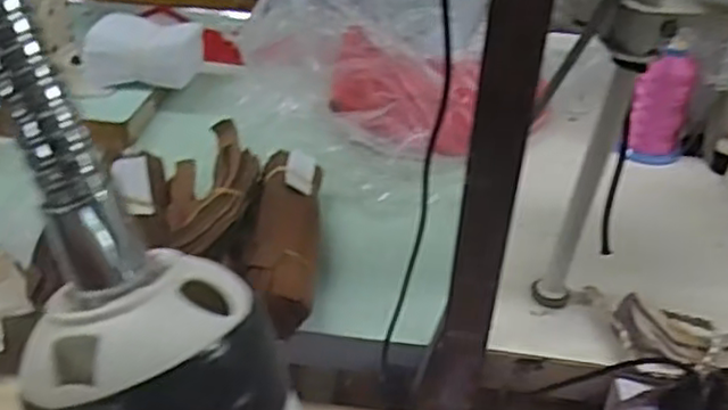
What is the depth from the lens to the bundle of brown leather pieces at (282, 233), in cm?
58.2
